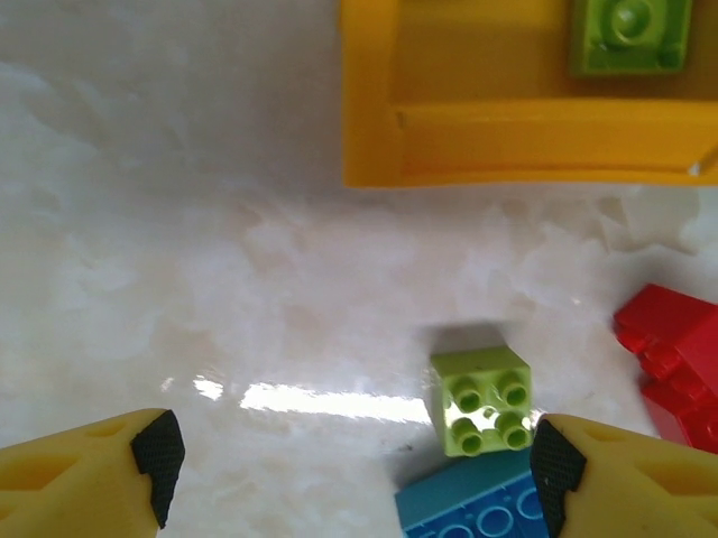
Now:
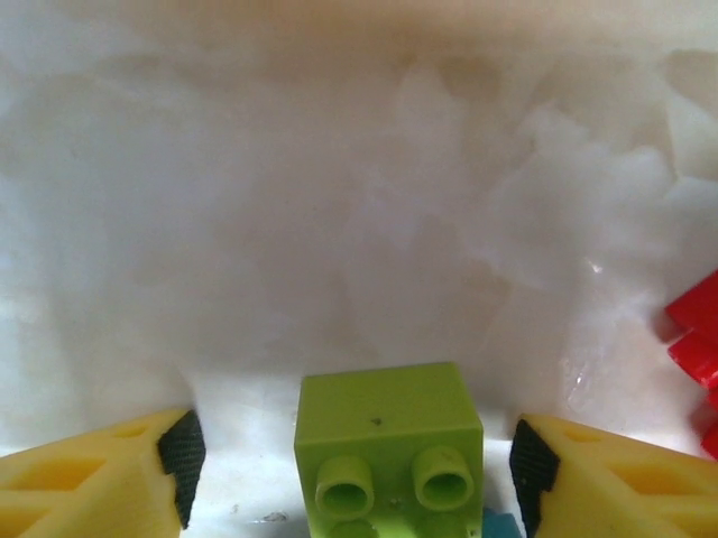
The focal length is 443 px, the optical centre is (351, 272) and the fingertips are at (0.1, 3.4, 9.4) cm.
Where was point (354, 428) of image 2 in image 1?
[469, 370]
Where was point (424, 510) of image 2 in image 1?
[505, 409]
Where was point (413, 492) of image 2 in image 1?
[499, 403]
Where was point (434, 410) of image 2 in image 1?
[506, 362]
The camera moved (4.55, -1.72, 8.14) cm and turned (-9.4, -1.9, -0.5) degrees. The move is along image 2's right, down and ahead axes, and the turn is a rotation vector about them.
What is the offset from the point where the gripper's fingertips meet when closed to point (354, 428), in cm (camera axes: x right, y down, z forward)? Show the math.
Same point in image 1: (469, 370)
Lens distortion: small
With the camera's turn undone = (469, 370) rotated by (9.4, 1.9, 0.5) degrees = (482, 297)
Shift in y = 297 − 428 = -131 px
Pixels from centre = 297 − 272 = 25 px
Depth = (focal length × move down − pixels from centre × move ahead) / shift = (443 × (-1.72) − 25 × 8.14) / (-131) = (-761.96 − 203.5) / (-131) = -965.46 / (-131) = 7.4 cm
Right of the camera = (x − centre x) × depth / focal length = (354 − 351) × 7.4 / 443 = 0.1 cm
Down from the camera = (y − centre y) × depth / focal length = (428 − 272) × 7.4 / 443 = 2.6 cm
From the fingertips = (right, down, depth) − fingertips = (0.1, 2.6, 7.4) − (0.1, 3.4, 9.4) = (0.0, -0.8, -2.0) cm
Would the fingertips close on that exact spot? maybe
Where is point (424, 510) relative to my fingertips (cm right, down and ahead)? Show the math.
Same point in image 1: (505, 409)
Lens distortion: small
With the camera's turn undone = (505, 409) rotated by (9.4, 1.9, 0.5) degrees = (515, 335)
Shift in y = 335 − 510 = -175 px
Pixels from centre = 335 − 272 = 63 px
Depth = (focal length × move down − pixels from centre × move ahead) / shift = (443 × (-1.72) − 63 × 8.14) / (-175) = (-761.96 − 512.82) / (-175) = -1274.78 / (-175) = 7.3 cm
Right of the camera = (x − centre x) × depth / focal length = (424 − 351) × 7.3 / 443 = 1.2 cm
Down from the camera = (y − centre y) × depth / focal length = (510 − 272) × 7.3 / 443 = 3.9 cm
From the fingertips = (right, down, depth) − fingertips = (1.2, 3.9, 7.3) − (0.1, 3.4, 9.4) = (1.1, 0.5, -2.1) cm
Would the fingertips close on that exact spot? yes
